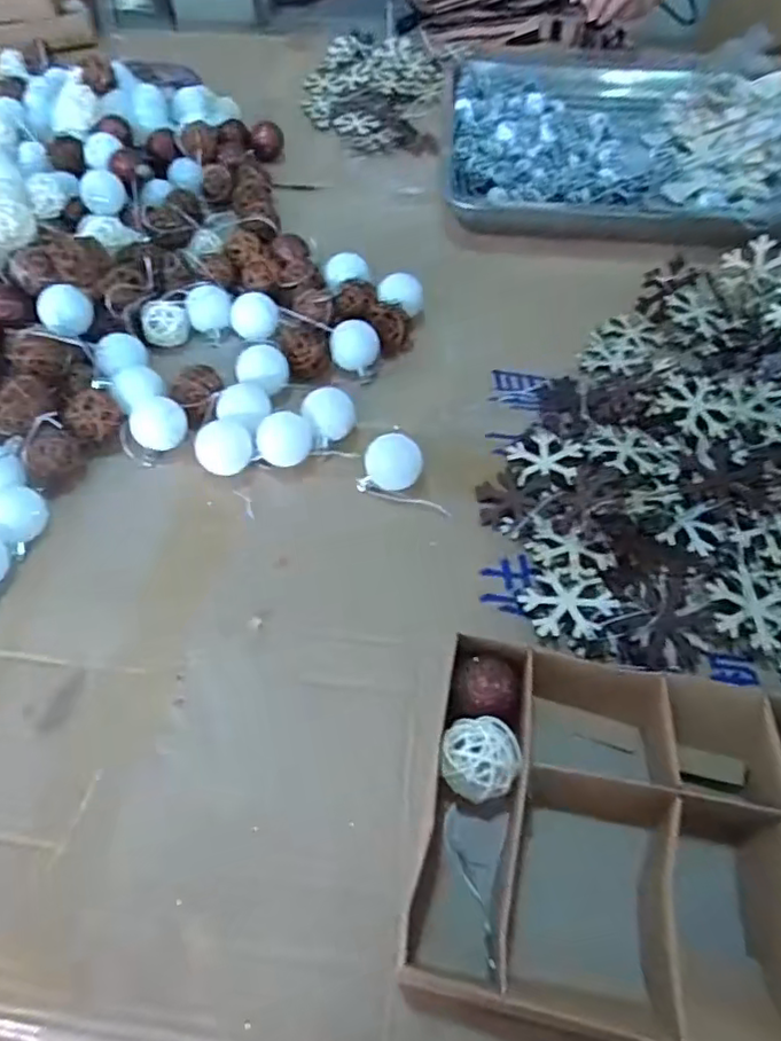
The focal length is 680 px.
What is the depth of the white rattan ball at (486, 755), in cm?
35.2
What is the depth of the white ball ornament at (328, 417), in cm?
50.0
